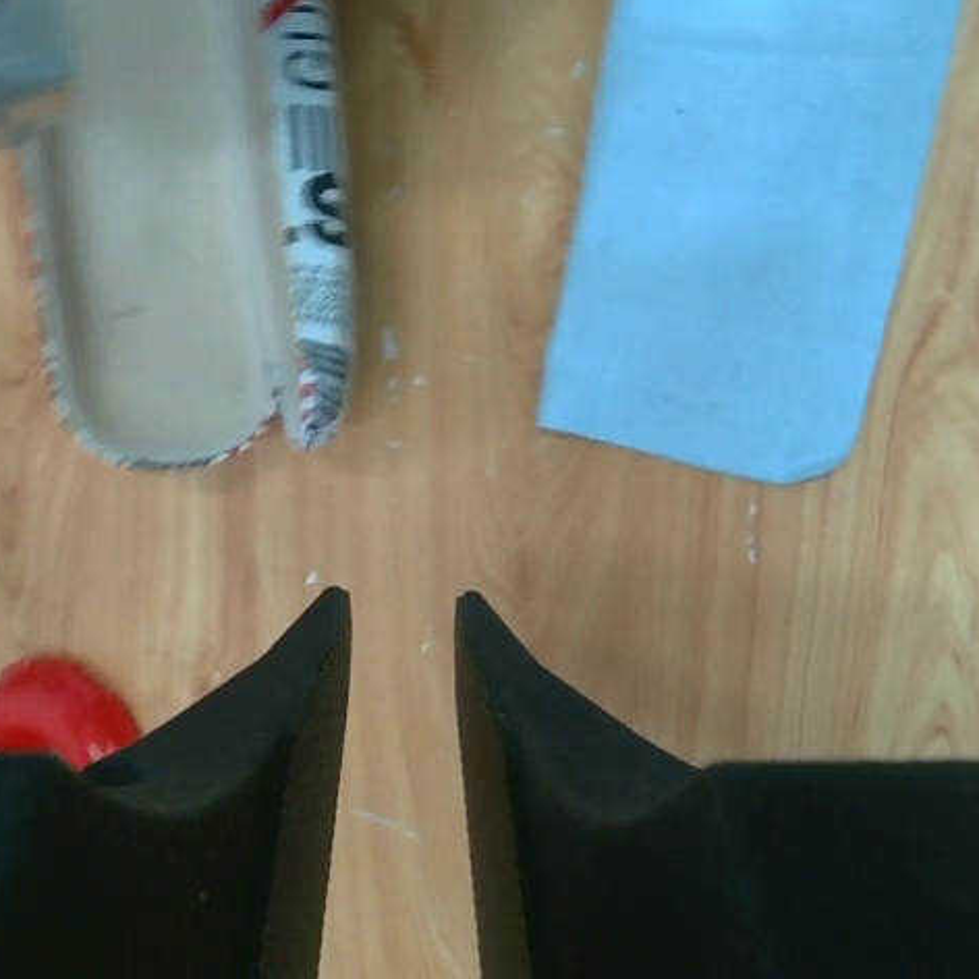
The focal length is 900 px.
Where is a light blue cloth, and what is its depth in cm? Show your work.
Position in the image: (772, 81)
Edges: (585, 180), (907, 241)
Span in the image = sqrt((907 - 585)^2 + (241 - 180)^2) = 328 px
Physical span: about 6.8 cm
Depth = focal length * physical span / span in the image = 900 * 6.8 / 328 = 18.7 cm
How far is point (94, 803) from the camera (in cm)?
3.8
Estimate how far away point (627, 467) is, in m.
0.206
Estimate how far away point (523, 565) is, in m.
0.222
